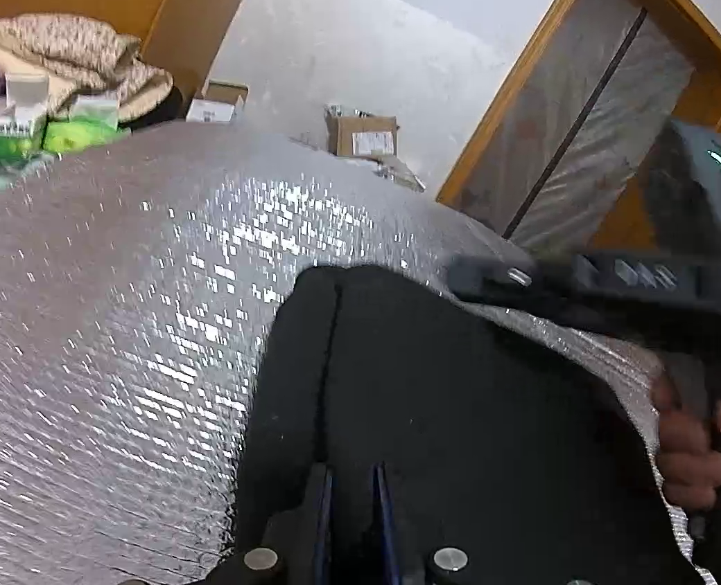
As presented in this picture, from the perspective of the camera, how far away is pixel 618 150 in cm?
167.6

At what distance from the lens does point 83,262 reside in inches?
7.43

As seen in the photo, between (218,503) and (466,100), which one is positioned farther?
(466,100)

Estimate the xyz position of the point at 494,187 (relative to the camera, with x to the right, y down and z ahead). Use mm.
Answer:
(591, -484, 1803)

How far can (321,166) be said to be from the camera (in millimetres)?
560

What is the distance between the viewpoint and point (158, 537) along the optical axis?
0.325 ft

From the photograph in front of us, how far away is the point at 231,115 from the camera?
4.318ft

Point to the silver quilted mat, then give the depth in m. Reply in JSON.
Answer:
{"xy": [49, 363], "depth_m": 0.130}

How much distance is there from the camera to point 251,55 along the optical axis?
1.321 meters

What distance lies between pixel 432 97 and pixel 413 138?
173 mm

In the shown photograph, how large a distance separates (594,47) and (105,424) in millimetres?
2105

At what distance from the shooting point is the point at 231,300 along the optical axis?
216mm

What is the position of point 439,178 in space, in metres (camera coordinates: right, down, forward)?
(0.290, -0.429, 1.526)

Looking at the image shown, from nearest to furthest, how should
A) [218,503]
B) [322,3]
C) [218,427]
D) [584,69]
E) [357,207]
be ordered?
[218,503] < [218,427] < [357,207] < [322,3] < [584,69]

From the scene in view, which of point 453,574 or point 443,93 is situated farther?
point 443,93

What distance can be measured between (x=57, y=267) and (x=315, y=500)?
0.179 m

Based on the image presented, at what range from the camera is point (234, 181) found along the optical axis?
0.371 metres

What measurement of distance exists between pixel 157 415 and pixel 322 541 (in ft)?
0.295
